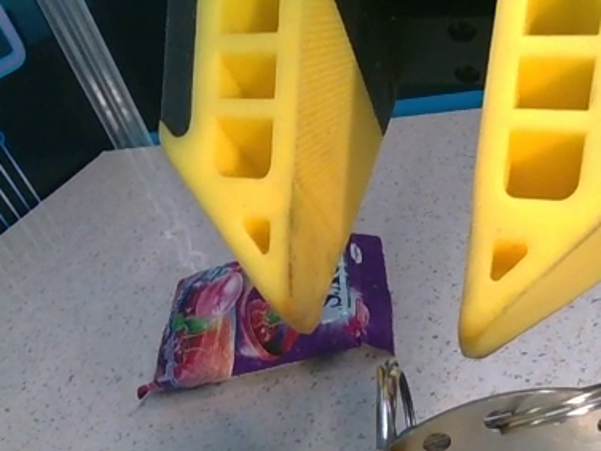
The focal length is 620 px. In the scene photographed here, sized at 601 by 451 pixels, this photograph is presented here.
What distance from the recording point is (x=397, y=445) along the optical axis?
9.4cm

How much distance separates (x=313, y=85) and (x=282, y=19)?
0.037ft

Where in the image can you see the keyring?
(386, 397)

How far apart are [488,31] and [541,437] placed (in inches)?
3.57

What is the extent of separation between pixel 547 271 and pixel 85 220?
67.8 centimetres

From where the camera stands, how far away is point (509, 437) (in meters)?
0.092

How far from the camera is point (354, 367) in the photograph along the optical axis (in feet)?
1.243

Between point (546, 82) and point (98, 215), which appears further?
point (98, 215)

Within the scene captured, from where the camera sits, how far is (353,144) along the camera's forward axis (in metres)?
0.127

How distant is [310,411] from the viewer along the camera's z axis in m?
0.361

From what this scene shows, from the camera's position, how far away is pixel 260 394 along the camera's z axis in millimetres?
386

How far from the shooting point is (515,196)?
0.095m

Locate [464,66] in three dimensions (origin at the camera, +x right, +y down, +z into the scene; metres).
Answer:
(0.040, -0.039, 0.149)

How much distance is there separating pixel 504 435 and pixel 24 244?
0.694m

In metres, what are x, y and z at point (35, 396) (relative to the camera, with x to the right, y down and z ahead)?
(-0.189, 0.124, 0.463)

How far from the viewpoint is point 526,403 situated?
0.299 ft

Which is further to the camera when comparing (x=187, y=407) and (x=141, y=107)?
(x=141, y=107)

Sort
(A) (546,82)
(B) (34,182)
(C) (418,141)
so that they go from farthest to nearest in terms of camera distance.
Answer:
(B) (34,182) → (C) (418,141) → (A) (546,82)
